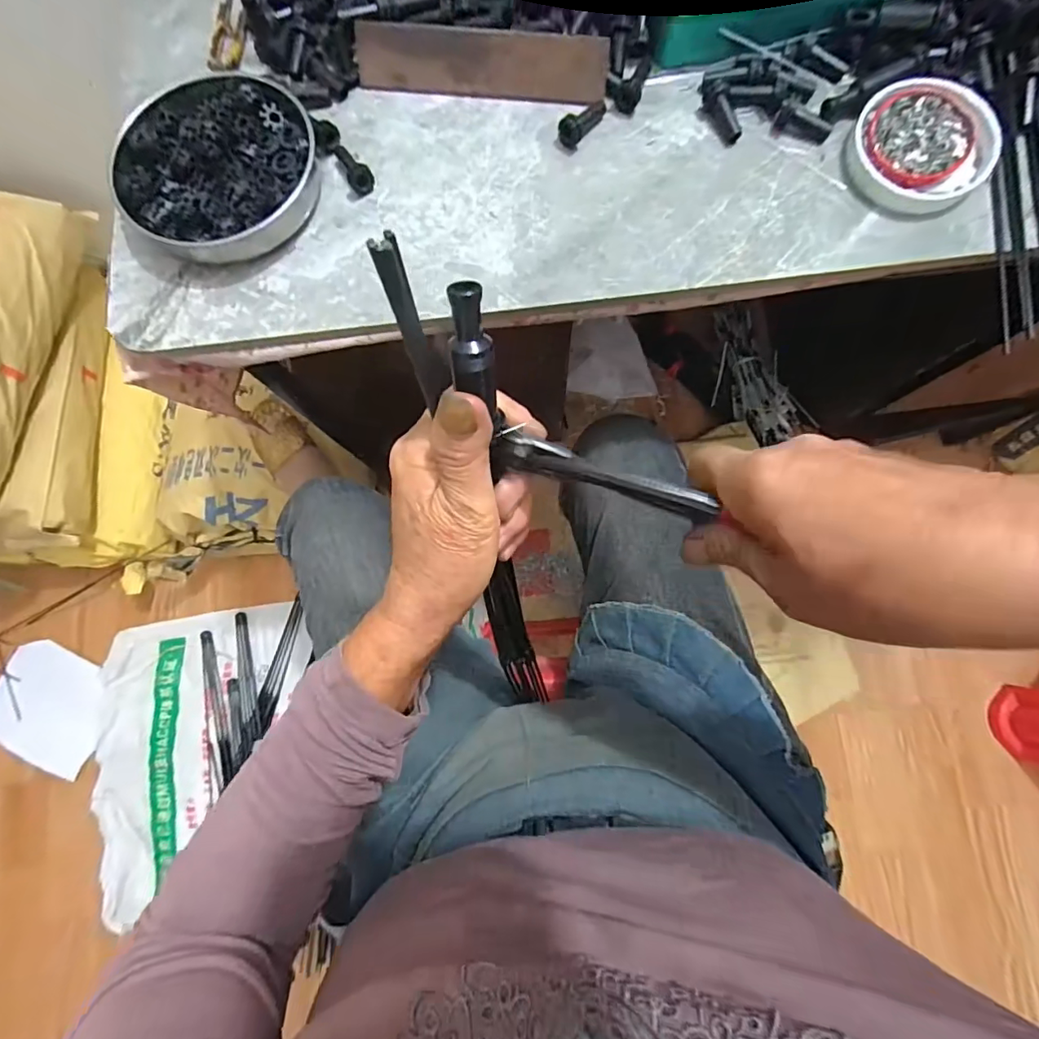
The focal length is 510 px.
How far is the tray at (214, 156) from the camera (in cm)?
35.7
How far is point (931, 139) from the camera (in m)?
0.332
